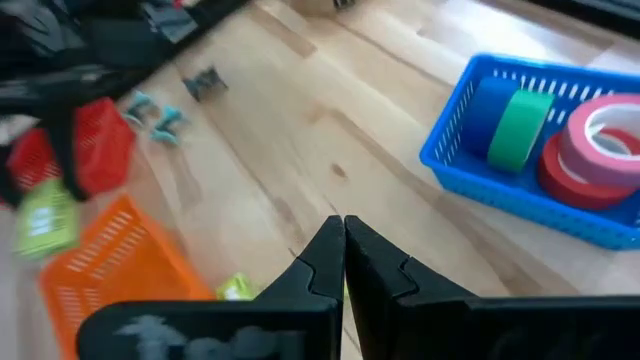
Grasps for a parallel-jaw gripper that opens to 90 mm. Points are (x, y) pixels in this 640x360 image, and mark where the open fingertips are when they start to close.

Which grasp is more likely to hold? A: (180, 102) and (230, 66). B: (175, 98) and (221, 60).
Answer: A

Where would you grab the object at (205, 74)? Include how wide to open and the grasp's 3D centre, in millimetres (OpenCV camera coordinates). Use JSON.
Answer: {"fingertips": [[185, 108], [222, 61]], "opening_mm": 90, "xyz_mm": [-163, -136, 459]}

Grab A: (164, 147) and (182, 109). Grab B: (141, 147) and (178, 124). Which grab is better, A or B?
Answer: A

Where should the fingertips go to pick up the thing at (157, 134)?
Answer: [[155, 150], [185, 107]]

